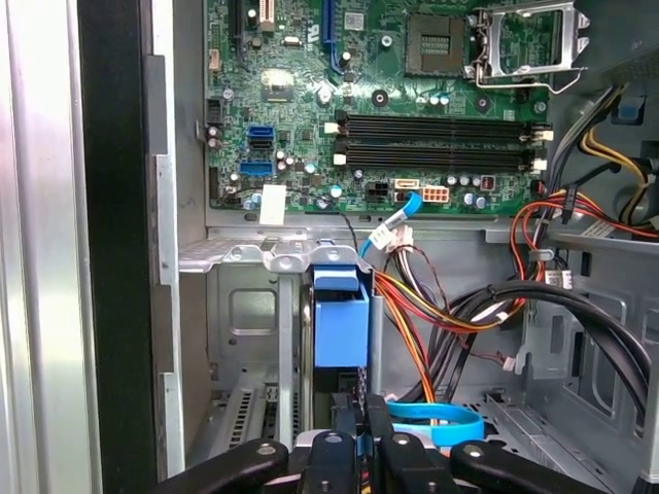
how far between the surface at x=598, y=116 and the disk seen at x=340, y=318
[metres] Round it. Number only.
0.25
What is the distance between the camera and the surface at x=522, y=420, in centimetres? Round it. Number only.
30
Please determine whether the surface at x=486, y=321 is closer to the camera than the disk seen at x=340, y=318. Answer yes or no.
No.
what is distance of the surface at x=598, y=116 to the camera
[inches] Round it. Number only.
11
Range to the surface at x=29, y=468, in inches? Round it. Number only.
12
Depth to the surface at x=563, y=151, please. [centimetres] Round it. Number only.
29
